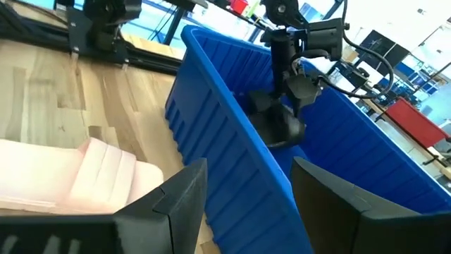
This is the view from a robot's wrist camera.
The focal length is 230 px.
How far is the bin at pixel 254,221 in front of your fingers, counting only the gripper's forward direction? I'd say 14.4 centimeters.
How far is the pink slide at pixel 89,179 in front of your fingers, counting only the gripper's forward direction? I'd say 15.3 centimeters.
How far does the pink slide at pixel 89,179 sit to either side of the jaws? Maybe 18.9 centimeters to the left.
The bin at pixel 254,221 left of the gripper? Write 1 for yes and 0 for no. 0
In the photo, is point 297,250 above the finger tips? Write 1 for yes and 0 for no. 0.
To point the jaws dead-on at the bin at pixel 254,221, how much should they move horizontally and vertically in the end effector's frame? It's 2.3 centimeters to the right and 16.5 centimeters down in the gripper's frame.
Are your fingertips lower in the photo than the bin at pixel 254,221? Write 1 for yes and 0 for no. 0.
